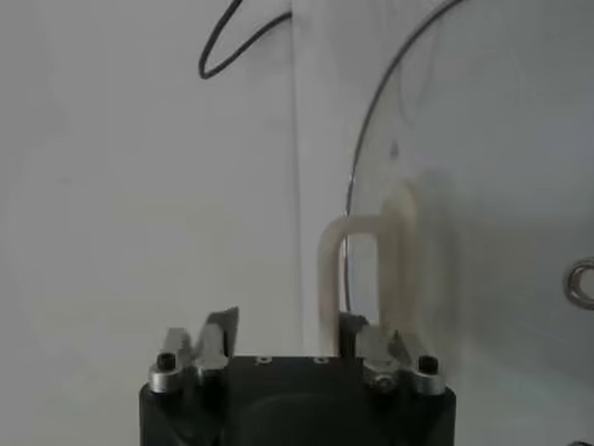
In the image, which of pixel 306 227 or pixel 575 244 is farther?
pixel 306 227

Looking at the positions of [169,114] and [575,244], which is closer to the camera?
[575,244]

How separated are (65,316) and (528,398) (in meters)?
0.459

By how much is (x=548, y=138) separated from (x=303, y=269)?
14.46 inches

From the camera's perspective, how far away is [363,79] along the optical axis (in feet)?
1.049

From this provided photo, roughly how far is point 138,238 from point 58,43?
0.247 metres

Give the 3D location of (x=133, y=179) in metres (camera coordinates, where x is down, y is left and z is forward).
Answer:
(-0.052, 0.198, 0.467)

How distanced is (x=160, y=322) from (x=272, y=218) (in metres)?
0.191

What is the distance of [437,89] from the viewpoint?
22.5 centimetres

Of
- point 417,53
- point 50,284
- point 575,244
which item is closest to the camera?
point 575,244

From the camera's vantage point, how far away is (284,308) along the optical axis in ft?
1.702

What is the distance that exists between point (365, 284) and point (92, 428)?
1.248 feet

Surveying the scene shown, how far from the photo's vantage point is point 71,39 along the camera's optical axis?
1.470ft

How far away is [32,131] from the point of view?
43.6cm

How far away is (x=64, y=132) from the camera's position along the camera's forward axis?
0.446 meters

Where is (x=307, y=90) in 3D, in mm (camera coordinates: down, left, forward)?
(-154, -12, 466)

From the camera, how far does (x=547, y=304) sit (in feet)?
0.553

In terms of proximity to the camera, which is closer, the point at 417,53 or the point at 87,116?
the point at 417,53

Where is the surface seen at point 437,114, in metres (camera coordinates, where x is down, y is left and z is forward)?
(-0.060, -0.078, 0.229)

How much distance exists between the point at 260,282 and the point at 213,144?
185 mm

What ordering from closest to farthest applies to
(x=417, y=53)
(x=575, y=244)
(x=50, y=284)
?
(x=575, y=244)
(x=417, y=53)
(x=50, y=284)

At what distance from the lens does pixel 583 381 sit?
15.8 centimetres

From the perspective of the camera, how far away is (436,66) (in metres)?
0.225
